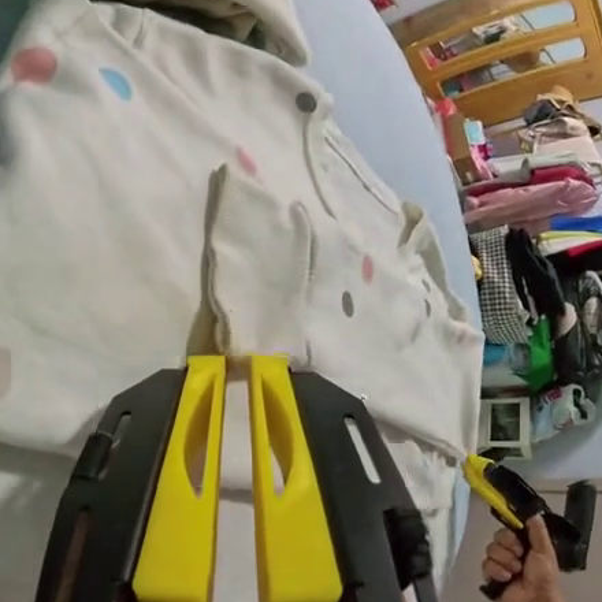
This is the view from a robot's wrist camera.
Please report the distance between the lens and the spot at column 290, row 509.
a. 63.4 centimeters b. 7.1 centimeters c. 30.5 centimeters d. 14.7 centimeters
b.

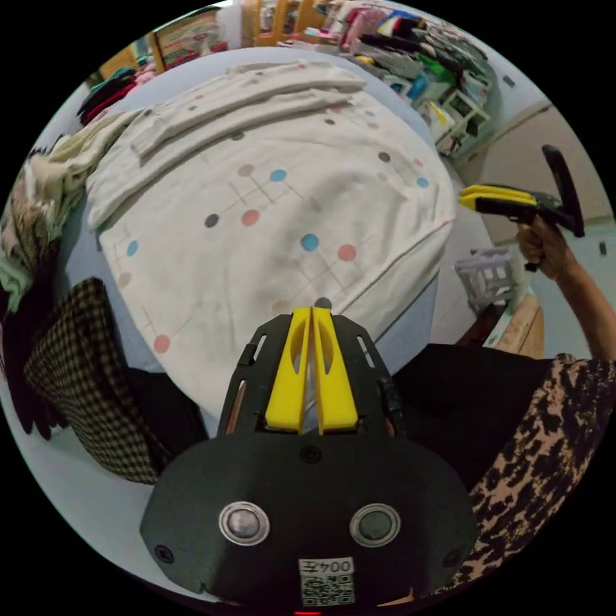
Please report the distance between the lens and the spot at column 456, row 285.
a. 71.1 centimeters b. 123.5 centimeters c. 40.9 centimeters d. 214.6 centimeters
b.

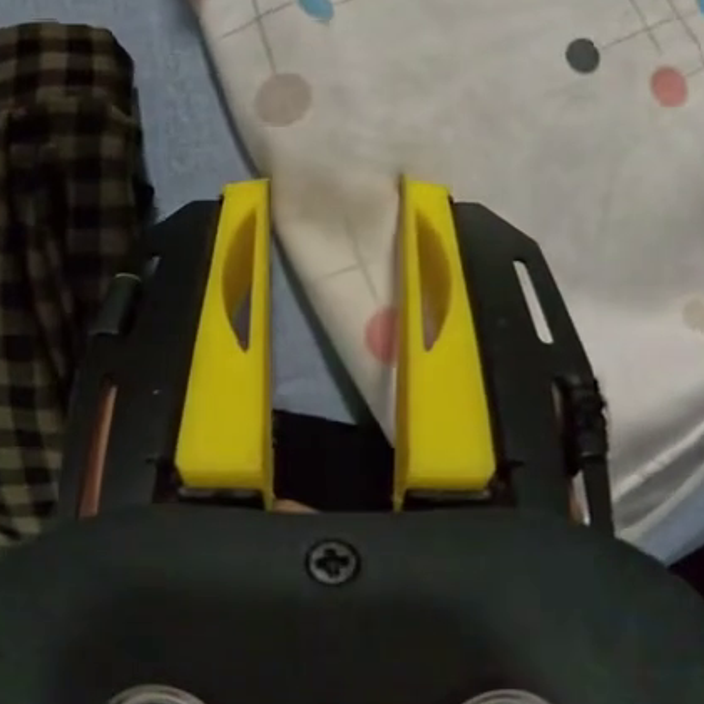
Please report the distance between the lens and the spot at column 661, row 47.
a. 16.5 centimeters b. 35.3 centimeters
a.

